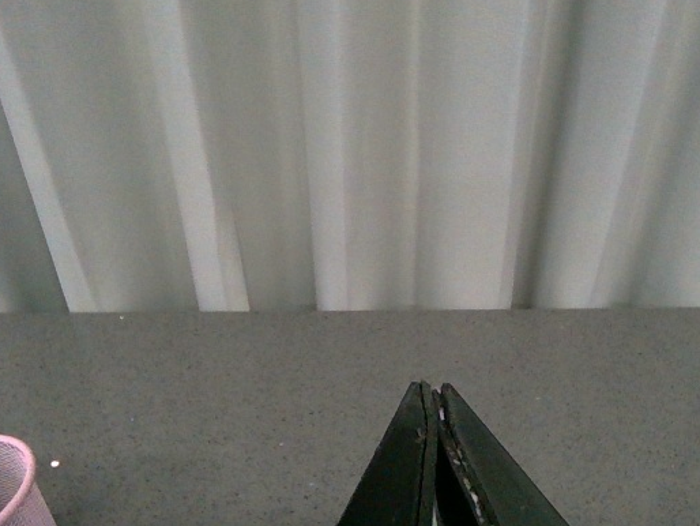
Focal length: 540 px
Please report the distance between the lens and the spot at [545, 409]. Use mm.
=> 494 millimetres.
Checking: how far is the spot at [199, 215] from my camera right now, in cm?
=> 60.3 centimetres from the camera.
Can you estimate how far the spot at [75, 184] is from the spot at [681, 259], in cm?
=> My estimate is 69.6 centimetres.
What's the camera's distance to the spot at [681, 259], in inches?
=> 24.9 inches, roughly.
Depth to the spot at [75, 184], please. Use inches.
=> Looks like 23.2 inches.
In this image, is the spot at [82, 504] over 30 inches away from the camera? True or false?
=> false
